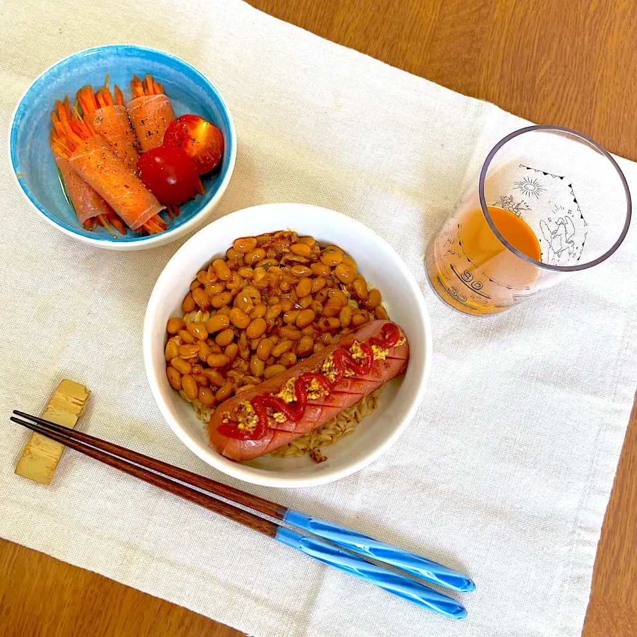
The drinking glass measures 2.5 in across.
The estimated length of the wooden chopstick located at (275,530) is 8.5 in.
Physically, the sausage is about 3.6 in in length.
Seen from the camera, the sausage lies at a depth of 13.7 in.
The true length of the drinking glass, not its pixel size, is 3.9 in.
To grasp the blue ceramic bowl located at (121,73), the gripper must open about 4.0 in.
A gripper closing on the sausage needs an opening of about 1.1 in.
